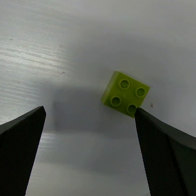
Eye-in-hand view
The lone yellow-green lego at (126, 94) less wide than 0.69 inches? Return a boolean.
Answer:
false
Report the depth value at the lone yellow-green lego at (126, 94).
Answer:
6.0 inches
